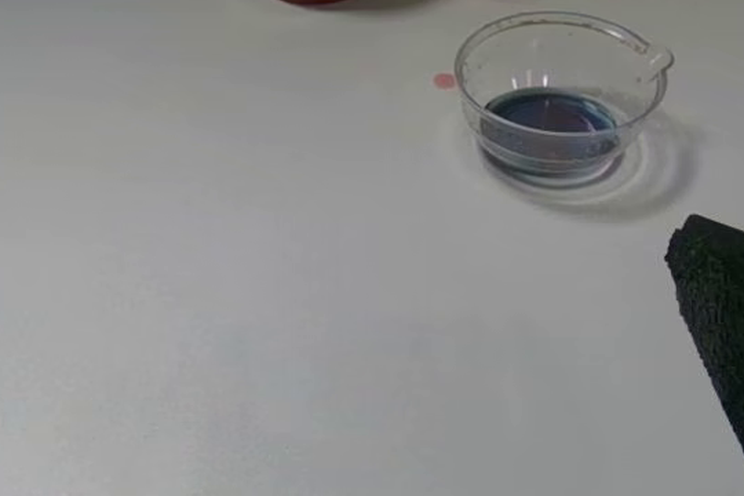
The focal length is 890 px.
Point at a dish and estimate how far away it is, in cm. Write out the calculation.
Position in the image: (555, 19)
Edge pixels: (455, 79), (654, 109)
Span in the image = √((654 − 455)² + (109 − 79)²) = 201 px
Real span ≈ 9.0 cm
Distance = focal length × real span ÷ span in the image = 890 × 9.0 ÷ 201 = 39.9 cm
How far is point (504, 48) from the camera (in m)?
0.420
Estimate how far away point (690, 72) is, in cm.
42.8
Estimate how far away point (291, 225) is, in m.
0.390
